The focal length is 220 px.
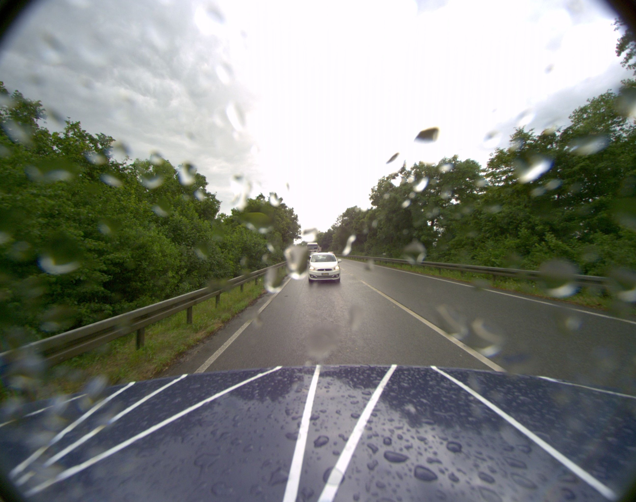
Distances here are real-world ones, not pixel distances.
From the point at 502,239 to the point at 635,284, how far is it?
27.5 ft

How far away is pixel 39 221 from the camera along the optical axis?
148 inches

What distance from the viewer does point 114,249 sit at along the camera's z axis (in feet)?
16.6

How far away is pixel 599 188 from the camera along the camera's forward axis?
983 centimetres

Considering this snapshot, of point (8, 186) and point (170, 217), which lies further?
point (170, 217)

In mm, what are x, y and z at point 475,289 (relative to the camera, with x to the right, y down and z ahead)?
(6170, 1418, 8834)

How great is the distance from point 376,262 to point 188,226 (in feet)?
75.8

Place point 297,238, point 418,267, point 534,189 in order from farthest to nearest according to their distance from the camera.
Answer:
point 297,238, point 418,267, point 534,189

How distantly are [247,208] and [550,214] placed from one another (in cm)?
2898

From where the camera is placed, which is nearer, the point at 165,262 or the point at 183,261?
the point at 165,262

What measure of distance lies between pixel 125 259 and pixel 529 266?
14199 millimetres

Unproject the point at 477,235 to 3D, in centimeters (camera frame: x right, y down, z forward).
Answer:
(1023, -115, 1444)

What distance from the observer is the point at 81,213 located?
4695 mm

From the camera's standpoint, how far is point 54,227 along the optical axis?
4532 millimetres

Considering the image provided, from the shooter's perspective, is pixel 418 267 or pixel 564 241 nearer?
pixel 564 241

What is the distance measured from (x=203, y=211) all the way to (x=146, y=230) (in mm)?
7458

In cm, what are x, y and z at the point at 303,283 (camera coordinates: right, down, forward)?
(-84, 156, 1167)

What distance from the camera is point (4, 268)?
2.72 meters

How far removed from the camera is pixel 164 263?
250 inches

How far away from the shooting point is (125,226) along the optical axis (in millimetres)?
6511

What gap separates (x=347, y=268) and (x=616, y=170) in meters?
15.7

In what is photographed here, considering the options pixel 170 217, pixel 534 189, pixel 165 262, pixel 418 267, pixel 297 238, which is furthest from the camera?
pixel 297 238

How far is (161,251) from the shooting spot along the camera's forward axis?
6564 mm
